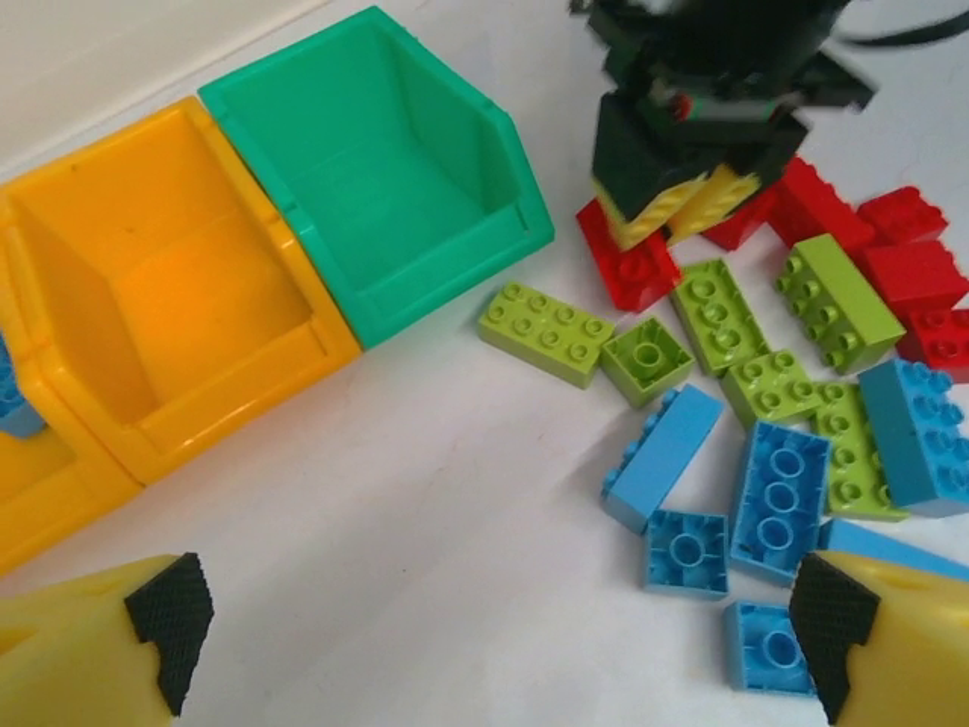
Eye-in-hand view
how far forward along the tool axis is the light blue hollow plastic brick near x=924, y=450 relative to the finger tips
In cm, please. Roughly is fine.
13 cm

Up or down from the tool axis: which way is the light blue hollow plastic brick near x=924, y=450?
down

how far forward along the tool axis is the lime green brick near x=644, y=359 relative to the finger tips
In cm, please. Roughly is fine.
20 cm

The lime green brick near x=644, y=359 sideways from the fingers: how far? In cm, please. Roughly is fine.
8 cm to the right

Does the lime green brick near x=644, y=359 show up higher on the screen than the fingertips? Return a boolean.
true

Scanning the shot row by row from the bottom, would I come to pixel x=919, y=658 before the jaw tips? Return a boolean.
true

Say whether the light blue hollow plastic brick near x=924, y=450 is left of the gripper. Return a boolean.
false

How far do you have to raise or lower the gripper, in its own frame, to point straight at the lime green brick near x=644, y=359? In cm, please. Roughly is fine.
5 cm down

